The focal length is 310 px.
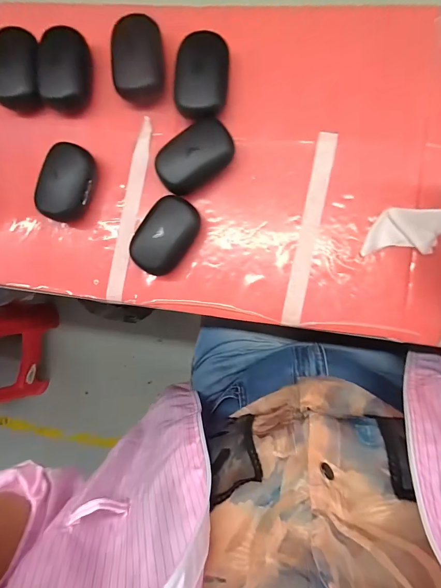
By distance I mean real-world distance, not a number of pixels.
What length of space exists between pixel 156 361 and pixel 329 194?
99.3cm

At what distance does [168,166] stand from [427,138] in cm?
26.6

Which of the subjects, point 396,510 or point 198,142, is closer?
point 396,510

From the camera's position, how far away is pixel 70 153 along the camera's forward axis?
0.343 metres

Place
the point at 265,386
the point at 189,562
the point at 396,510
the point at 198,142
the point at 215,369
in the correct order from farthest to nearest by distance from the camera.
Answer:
1. the point at 215,369
2. the point at 265,386
3. the point at 198,142
4. the point at 396,510
5. the point at 189,562

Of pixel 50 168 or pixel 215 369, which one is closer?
pixel 50 168

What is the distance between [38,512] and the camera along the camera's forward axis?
0.872ft

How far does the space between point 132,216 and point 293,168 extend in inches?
7.44

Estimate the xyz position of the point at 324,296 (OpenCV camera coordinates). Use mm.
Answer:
(112, 3, 329)

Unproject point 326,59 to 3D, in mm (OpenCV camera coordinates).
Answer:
(112, -247, 325)

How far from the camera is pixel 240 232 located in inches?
13.43

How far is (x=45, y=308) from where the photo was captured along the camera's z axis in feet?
3.891

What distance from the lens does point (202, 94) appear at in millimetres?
314

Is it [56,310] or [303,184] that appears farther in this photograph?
[56,310]

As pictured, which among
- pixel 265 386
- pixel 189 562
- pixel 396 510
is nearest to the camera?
pixel 189 562

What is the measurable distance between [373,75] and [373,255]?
0.602 feet

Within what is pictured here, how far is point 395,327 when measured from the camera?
12.56 inches

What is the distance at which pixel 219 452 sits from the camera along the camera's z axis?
0.807ft

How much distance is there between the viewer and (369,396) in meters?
0.308

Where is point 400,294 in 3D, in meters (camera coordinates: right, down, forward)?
(0.187, 0.000, 0.319)

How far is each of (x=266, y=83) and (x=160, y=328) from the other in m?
0.946

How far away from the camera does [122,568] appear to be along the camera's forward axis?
19.7cm

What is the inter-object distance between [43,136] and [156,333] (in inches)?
33.84
